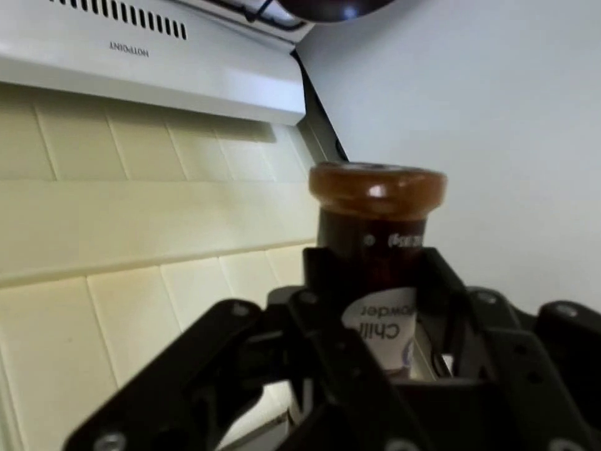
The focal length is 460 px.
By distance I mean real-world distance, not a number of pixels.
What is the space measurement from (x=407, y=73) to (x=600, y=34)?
0.23 meters

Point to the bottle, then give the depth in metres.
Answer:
[379,319], 0.153 metres

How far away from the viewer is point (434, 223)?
68.9cm

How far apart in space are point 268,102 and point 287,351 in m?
0.56

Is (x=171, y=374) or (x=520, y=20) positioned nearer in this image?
(x=171, y=374)

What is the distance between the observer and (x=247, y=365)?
0.12 m

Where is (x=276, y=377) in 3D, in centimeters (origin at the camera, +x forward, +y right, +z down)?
(12.1, -0.6, 4.0)

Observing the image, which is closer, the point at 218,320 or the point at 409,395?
the point at 409,395

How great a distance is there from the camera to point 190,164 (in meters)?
0.60

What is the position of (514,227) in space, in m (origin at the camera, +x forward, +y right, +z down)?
(0.619, 0.281, 0.003)

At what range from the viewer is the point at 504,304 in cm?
12.5

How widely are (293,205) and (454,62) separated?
0.30 meters

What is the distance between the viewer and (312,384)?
105 mm

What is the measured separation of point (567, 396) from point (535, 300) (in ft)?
1.96

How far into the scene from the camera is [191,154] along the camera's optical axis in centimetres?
61.1

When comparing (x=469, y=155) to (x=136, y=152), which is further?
(x=469, y=155)

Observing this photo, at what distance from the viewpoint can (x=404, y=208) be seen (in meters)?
0.14

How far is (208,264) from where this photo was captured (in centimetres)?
54.5
